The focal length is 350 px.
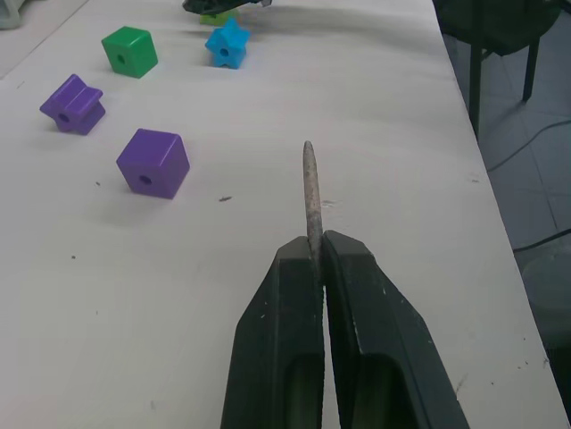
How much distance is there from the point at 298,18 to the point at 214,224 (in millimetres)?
270

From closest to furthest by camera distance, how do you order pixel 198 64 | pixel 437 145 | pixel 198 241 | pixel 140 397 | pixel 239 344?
pixel 239 344
pixel 140 397
pixel 198 241
pixel 437 145
pixel 198 64

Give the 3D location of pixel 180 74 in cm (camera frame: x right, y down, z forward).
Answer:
(-8.9, -11.9, 30.2)

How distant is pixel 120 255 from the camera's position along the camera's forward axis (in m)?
0.19

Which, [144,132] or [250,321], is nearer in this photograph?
[250,321]

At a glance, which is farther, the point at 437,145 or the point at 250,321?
the point at 437,145

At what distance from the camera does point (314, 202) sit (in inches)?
4.48

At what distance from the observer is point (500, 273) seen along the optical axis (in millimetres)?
183

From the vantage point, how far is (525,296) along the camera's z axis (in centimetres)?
17.5

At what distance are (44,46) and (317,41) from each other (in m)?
0.26

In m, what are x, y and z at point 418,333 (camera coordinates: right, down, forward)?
(0.024, 0.022, 0.064)

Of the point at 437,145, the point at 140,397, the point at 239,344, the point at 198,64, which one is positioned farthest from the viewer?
the point at 198,64

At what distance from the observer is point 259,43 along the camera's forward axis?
333 mm

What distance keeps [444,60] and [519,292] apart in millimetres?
227

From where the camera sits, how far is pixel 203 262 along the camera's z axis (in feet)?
0.62

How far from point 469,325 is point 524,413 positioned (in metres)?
0.04

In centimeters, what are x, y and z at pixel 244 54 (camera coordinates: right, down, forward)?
(-3.5, -13.9, 30.9)

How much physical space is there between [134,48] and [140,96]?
0.04 metres

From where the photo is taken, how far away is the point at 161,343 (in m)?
0.16

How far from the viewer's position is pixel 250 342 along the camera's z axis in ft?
0.21

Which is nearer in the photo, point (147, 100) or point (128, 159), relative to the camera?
point (128, 159)

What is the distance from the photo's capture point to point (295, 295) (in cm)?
6.9

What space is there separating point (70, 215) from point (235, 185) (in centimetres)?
9.9
